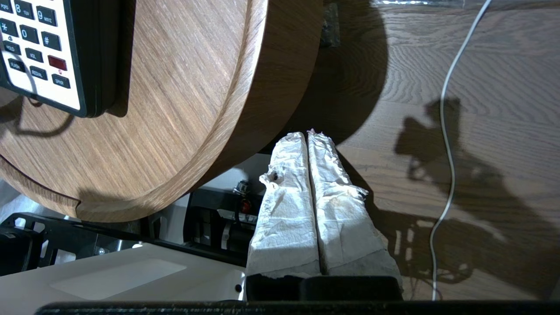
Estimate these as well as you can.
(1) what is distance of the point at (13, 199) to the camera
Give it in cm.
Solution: 56.2
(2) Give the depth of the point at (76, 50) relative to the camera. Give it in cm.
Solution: 17.8
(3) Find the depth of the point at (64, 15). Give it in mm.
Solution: 170
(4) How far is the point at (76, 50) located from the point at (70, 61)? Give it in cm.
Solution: 1.1
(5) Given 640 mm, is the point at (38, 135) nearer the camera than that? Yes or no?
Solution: Yes
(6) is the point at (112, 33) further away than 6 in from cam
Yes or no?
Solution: Yes
